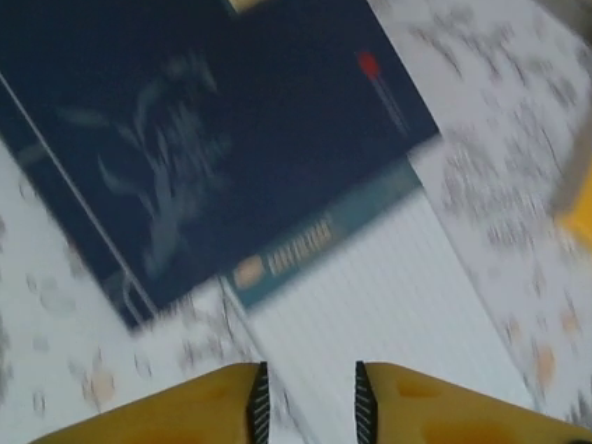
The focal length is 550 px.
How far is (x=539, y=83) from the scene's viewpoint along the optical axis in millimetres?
279

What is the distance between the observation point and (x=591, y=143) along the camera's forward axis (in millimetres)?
280

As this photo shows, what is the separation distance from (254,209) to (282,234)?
0.014 m

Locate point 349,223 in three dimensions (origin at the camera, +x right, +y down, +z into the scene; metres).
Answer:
(0.021, 0.000, 0.213)

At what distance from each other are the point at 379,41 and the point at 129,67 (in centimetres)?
8.9

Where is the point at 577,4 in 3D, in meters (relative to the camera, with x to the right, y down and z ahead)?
(0.168, -0.129, 0.313)

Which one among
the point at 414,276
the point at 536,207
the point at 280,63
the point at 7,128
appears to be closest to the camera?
the point at 7,128

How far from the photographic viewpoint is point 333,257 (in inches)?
8.84

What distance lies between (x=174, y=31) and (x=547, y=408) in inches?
9.49

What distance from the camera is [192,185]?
18.8 centimetres

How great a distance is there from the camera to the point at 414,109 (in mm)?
198

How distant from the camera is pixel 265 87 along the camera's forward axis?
19.2 cm

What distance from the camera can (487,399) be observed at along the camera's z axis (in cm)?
7.5

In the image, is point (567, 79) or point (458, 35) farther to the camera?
point (567, 79)

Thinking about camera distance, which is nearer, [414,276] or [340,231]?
[340,231]

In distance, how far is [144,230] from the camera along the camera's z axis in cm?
18.4

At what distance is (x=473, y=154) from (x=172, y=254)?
0.151m

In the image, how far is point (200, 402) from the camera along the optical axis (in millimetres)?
77

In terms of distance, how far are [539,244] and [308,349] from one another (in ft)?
0.440

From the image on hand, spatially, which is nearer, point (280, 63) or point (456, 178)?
point (280, 63)

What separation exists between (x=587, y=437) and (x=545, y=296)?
0.224 m

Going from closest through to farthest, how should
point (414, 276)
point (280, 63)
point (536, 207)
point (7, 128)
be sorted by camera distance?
point (7, 128) < point (280, 63) < point (414, 276) < point (536, 207)

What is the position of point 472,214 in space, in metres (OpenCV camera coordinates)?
(0.083, -0.003, 0.255)
